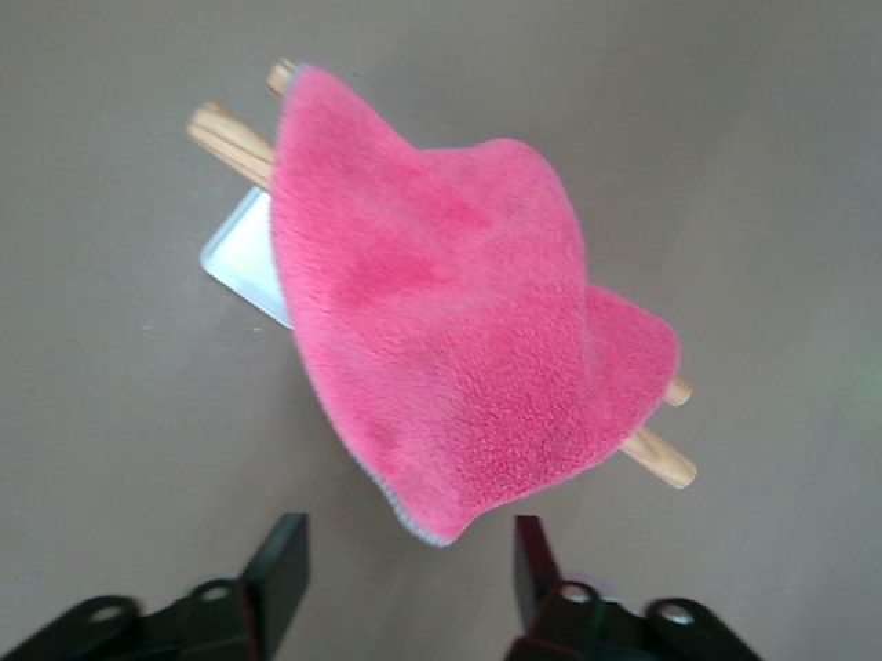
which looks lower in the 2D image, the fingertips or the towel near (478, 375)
The fingertips
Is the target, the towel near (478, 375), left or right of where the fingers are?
Right
